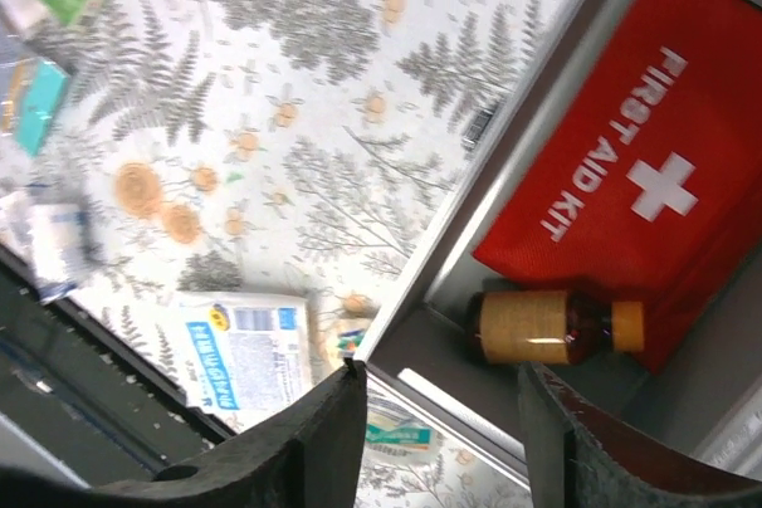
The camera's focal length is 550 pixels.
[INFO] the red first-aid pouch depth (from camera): 28.0 cm
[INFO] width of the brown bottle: 4.0 cm
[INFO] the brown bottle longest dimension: 9.8 cm
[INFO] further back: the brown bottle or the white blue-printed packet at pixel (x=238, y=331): the white blue-printed packet
